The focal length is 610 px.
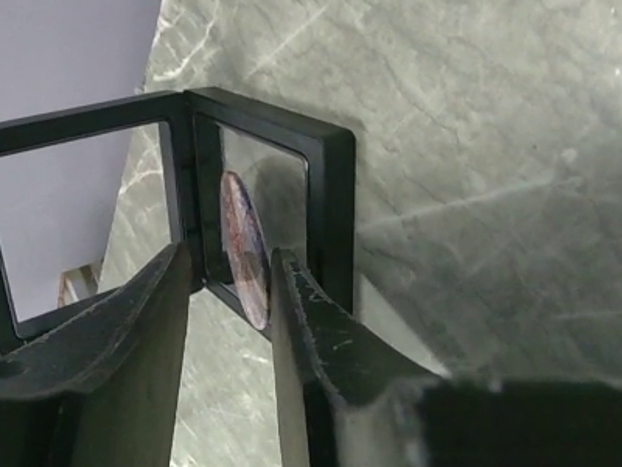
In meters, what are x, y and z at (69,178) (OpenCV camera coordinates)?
(-0.133, -0.030, 0.322)

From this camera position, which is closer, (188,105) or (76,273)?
(188,105)

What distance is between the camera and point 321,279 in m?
0.155

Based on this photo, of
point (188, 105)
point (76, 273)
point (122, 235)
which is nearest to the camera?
point (188, 105)

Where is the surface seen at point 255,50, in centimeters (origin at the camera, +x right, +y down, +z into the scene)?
(-1.5, -5.1, 16.6)

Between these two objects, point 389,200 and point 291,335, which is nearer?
point 291,335

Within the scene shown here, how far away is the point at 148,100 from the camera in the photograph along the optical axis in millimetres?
176

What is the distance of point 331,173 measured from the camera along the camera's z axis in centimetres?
14.3

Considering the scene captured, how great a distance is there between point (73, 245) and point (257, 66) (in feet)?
0.867

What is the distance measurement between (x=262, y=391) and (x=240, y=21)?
0.130 metres

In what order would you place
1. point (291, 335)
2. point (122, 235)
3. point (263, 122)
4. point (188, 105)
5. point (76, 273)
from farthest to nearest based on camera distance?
point (76, 273) → point (122, 235) → point (188, 105) → point (263, 122) → point (291, 335)

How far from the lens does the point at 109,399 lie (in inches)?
2.76

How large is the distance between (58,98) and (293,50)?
0.519 feet

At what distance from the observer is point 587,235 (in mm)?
106

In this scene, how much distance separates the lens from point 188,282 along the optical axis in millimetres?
142

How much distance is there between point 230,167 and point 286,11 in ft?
0.184

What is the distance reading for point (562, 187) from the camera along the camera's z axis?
0.106 metres

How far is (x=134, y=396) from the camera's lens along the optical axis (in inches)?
3.31

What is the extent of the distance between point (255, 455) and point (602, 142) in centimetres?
19.2

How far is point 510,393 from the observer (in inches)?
1.38

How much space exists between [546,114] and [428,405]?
0.271 feet

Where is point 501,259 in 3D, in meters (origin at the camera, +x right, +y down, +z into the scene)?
(0.036, 0.005, 0.121)

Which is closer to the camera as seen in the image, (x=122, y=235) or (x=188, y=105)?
(x=188, y=105)
